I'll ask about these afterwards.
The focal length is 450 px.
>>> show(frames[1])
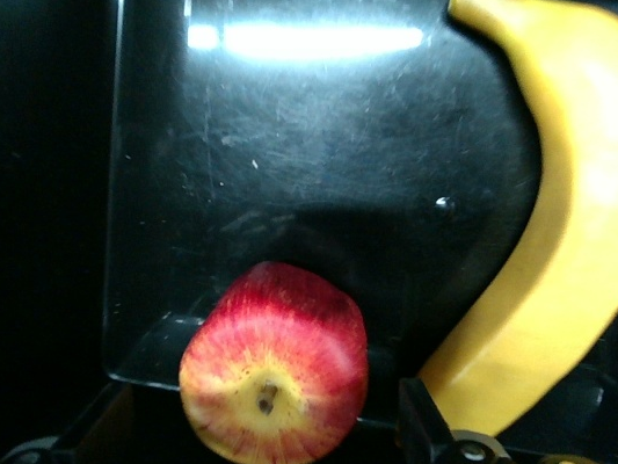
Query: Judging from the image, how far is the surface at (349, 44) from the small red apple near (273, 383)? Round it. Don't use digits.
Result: Thirteen centimetres
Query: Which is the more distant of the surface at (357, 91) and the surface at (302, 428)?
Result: The surface at (357, 91)
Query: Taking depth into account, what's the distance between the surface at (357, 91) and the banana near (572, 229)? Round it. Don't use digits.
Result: Ten centimetres
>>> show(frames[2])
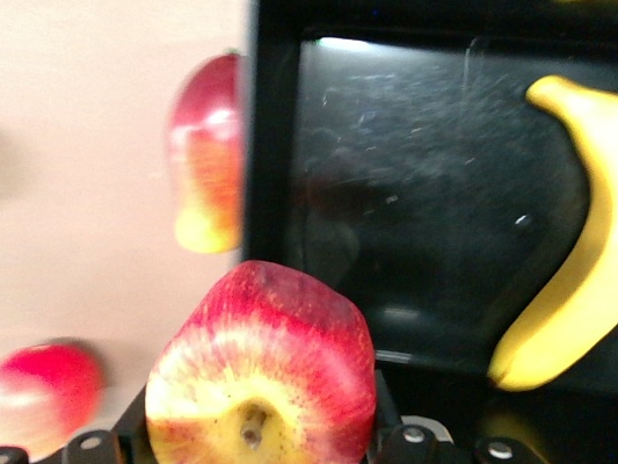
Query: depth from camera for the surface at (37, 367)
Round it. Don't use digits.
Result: Thirty-one centimetres
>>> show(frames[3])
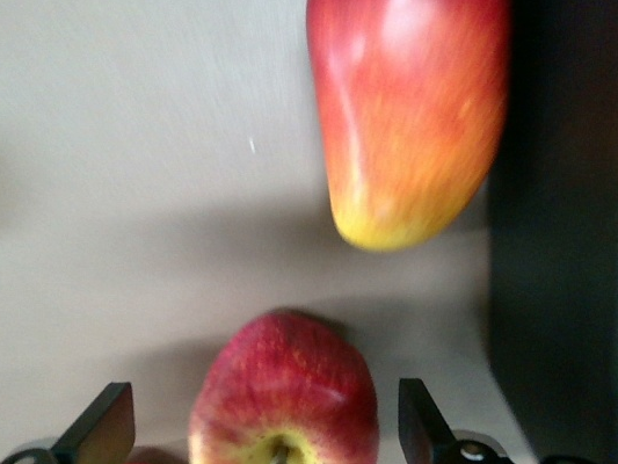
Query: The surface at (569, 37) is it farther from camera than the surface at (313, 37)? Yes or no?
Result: No
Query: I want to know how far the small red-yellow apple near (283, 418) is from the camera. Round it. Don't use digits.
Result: Fourteen centimetres
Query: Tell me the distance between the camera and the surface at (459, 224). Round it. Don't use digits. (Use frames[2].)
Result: Twenty-nine centimetres
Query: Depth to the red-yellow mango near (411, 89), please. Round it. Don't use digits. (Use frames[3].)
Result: Thirteen centimetres
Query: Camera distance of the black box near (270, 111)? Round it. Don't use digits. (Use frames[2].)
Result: Twenty-three centimetres
